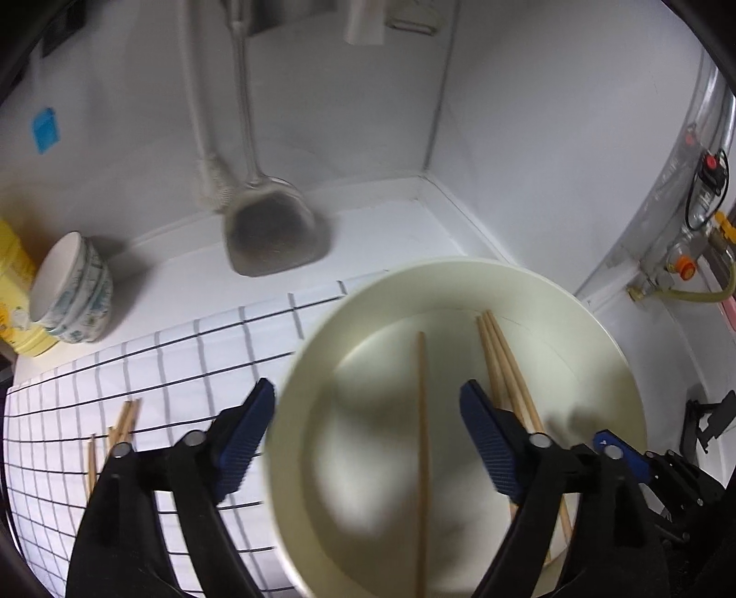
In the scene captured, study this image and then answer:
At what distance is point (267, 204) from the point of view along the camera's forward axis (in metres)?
0.236

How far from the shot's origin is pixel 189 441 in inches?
2.60

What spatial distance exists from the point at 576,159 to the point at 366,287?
207mm

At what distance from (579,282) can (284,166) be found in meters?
0.332

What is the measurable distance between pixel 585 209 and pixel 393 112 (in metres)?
0.240

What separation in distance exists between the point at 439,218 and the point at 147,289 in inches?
15.51

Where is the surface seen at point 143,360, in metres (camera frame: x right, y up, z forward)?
(-0.218, -0.052, 0.207)

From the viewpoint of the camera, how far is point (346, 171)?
32.7 cm

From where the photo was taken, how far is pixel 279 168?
28.8 cm

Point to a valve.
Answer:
[680,267]

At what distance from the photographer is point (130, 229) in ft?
0.805

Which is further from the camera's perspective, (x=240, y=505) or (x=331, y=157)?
(x=331, y=157)

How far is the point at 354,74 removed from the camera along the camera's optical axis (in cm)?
22.5

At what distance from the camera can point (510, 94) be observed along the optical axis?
19.1 centimetres

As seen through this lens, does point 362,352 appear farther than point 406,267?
Yes

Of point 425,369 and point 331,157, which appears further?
point 331,157

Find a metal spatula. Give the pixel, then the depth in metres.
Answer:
[275, 234], 0.254 metres

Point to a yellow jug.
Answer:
(14,280)

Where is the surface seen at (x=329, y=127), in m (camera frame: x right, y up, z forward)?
(-0.044, 0.204, 0.270)

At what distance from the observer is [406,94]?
265mm

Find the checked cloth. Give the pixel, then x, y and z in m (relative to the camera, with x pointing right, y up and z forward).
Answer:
(183, 363), at (-0.169, -0.051, 0.216)

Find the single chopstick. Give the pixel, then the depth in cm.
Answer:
(421, 405), 20.3 cm
